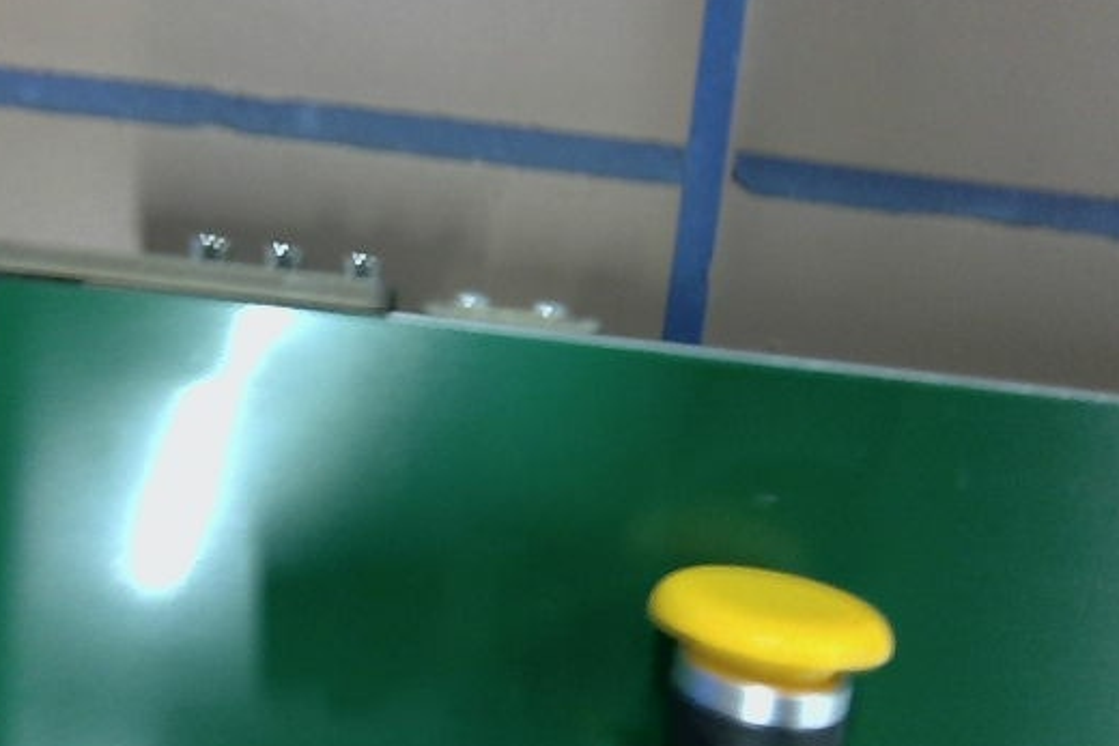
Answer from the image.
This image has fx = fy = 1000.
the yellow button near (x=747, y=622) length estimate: 4.3 cm
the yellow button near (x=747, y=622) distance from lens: 17.9 cm
